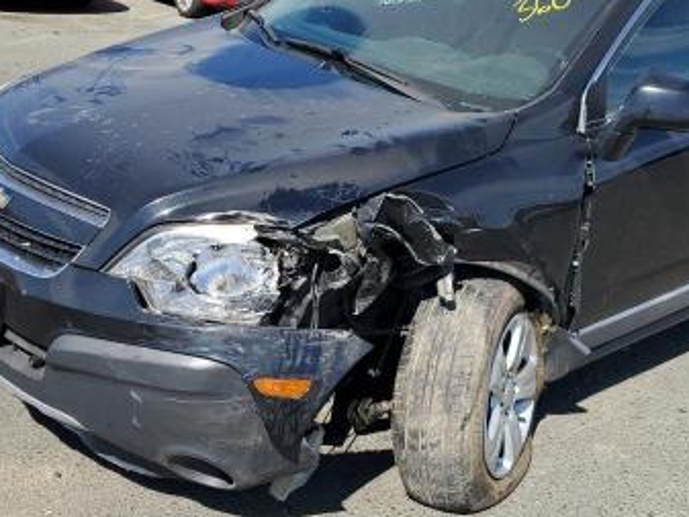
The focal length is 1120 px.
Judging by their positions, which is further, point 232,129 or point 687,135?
point 687,135

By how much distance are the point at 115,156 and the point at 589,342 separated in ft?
5.56

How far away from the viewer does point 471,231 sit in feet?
10.6

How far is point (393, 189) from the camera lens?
3.12 metres

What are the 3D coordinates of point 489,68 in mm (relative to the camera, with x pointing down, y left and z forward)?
(-646, -493, 3747)

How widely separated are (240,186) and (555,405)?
6.03 ft

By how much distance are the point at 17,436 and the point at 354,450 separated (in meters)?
1.10

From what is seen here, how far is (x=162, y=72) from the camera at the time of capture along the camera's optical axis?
12.6ft

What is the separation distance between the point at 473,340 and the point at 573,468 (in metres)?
0.90

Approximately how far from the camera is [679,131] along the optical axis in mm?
3646

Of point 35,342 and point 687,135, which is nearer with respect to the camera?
point 35,342

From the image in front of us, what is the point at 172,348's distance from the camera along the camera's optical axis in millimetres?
2877

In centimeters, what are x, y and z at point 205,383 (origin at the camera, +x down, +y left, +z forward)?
(31, 35, 285)

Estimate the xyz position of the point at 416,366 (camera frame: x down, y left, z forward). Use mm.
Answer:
(309, -205, 3188)

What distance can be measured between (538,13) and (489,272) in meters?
1.09

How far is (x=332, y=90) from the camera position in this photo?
3.63 metres

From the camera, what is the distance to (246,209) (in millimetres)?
2947

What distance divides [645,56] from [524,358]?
3.78 ft

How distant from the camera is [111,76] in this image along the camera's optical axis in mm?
3816

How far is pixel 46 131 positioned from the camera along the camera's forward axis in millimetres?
3408
